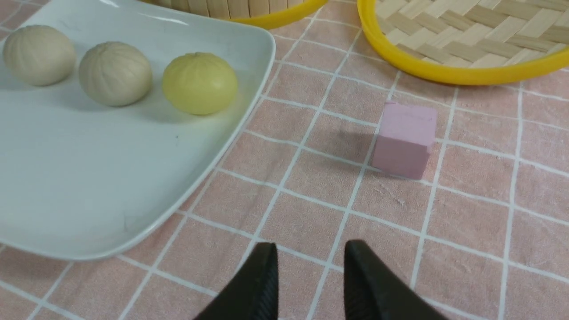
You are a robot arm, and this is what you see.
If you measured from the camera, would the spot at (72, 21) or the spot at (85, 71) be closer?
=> The spot at (85, 71).
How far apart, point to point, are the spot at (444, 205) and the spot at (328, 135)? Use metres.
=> About 0.096 m.
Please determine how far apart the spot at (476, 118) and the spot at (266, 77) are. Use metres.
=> About 0.164 m.
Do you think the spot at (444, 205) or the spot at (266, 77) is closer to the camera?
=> The spot at (444, 205).
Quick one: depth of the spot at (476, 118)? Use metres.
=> About 0.309 m.
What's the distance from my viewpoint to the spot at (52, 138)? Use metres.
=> About 0.302 m.
